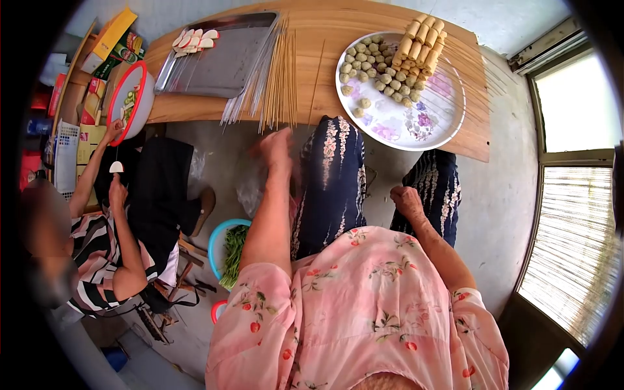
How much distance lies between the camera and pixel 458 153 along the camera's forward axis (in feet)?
1.490

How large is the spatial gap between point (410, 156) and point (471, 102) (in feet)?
1.271

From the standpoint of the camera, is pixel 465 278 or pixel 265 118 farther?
pixel 265 118

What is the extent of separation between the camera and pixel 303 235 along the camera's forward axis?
37.3cm

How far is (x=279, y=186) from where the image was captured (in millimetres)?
371

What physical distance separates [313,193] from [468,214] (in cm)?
81.2

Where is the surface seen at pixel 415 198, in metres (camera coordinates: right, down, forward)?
(0.221, 0.018, 0.451)

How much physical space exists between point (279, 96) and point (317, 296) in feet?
1.528

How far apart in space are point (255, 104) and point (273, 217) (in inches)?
13.01

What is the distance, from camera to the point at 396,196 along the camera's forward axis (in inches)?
19.81

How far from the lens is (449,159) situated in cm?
49.4

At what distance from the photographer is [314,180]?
0.356 m

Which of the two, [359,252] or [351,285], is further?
[359,252]

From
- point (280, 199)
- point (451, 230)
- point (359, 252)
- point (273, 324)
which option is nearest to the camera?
point (273, 324)

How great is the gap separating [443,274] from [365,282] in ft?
0.549

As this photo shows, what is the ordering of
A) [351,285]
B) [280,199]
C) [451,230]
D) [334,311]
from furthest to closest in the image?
[451,230] → [280,199] → [351,285] → [334,311]

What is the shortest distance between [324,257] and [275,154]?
218 mm

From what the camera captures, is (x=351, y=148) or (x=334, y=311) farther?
(x=351, y=148)

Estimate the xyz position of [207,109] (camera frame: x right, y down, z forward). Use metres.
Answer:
(-0.362, -0.254, 0.509)

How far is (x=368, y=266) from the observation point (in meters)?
0.285

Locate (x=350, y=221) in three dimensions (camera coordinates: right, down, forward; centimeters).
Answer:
(5.1, 6.0, 38.8)

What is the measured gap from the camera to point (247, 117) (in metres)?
0.490

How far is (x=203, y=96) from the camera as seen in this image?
1.650ft
